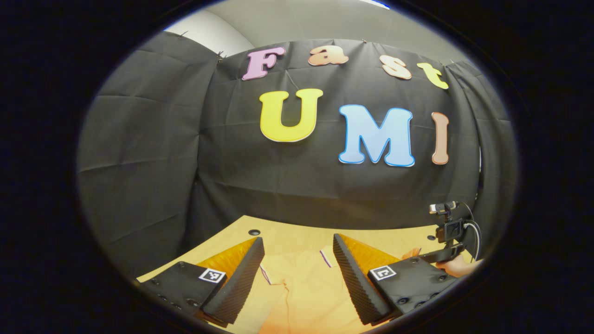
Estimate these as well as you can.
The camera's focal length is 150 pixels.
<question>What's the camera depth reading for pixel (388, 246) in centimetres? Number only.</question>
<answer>47.1</answer>
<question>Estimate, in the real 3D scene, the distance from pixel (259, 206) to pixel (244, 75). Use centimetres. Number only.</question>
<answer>115.6</answer>
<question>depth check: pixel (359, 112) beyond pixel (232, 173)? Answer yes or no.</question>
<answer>no</answer>
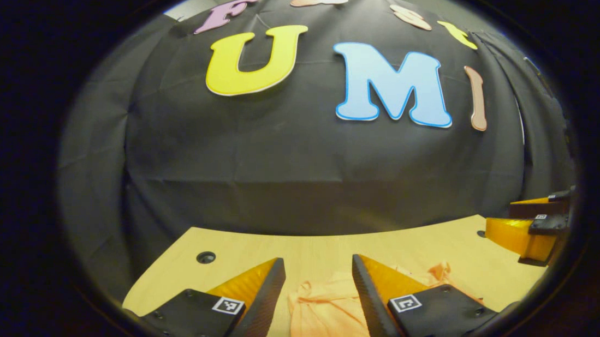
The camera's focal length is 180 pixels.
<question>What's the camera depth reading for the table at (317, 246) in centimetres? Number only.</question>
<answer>43.1</answer>
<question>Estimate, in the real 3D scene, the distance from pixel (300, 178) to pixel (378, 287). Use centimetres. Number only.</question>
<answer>41.6</answer>
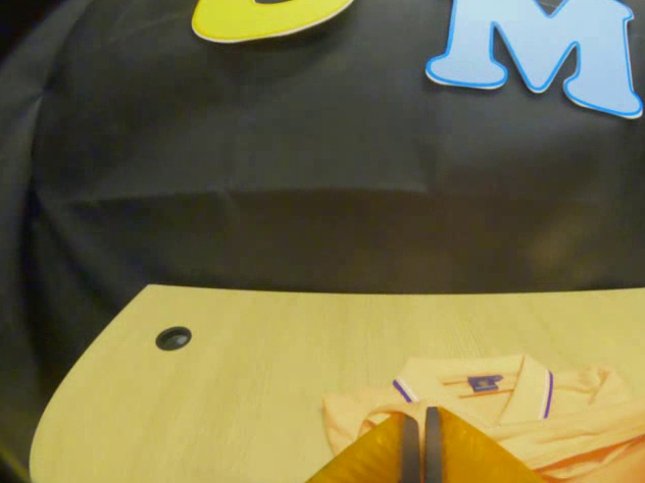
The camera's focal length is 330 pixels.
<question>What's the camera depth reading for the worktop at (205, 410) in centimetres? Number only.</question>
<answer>30.5</answer>
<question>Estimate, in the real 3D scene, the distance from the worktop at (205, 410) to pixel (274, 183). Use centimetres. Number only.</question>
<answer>37.2</answer>
